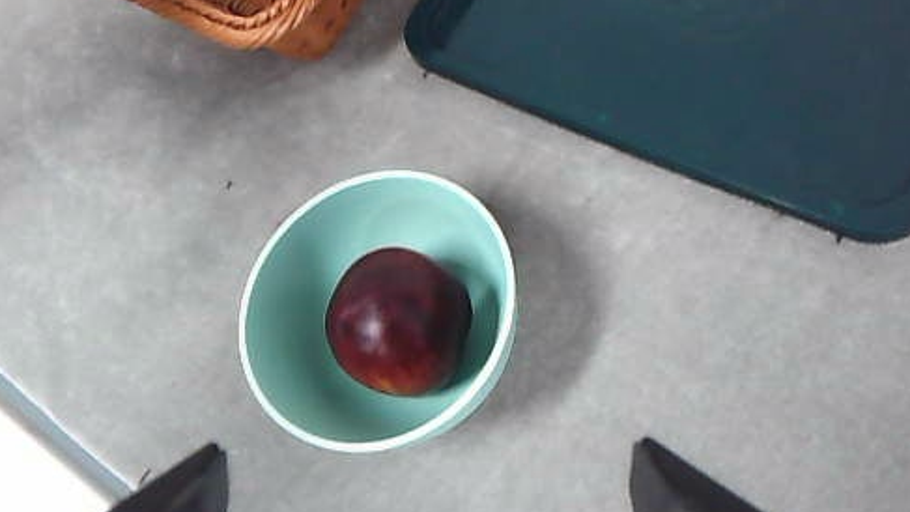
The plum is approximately 6 cm in width.
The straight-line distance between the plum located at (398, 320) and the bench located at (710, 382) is 13 cm.
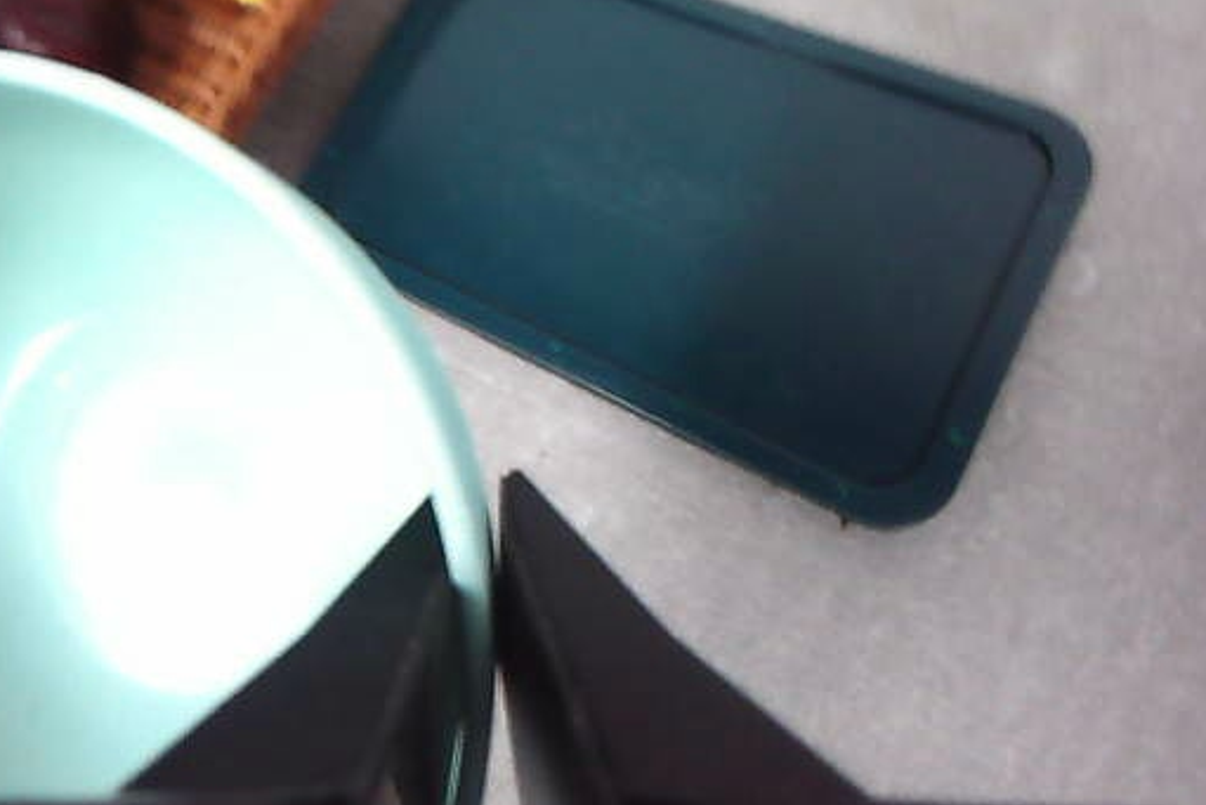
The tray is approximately 16 cm in width.
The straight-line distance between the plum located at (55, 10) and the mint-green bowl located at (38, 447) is 31 cm.
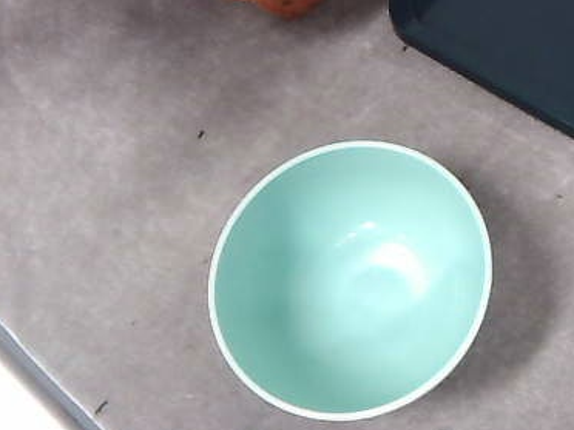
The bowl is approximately 12 cm in width.
